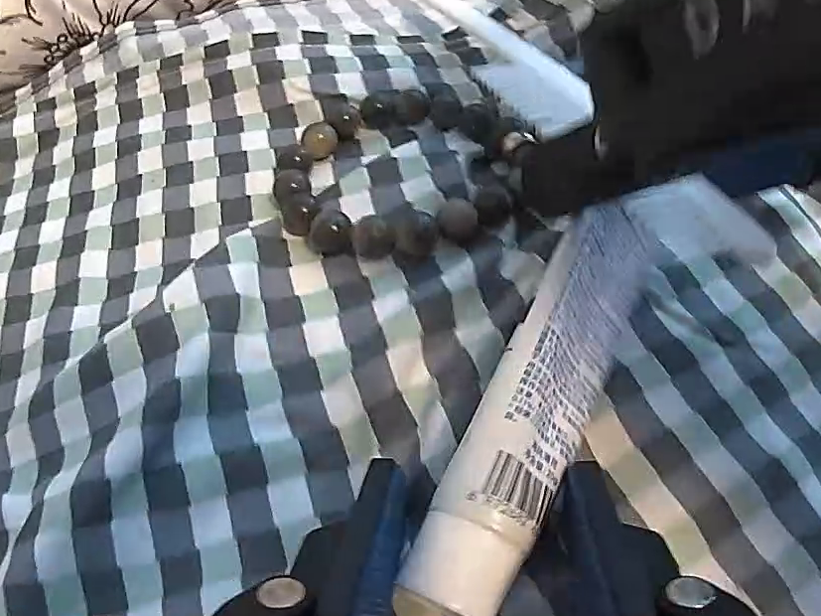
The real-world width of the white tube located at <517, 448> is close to 2 centimetres.
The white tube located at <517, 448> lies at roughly 11 centimetres from the camera.
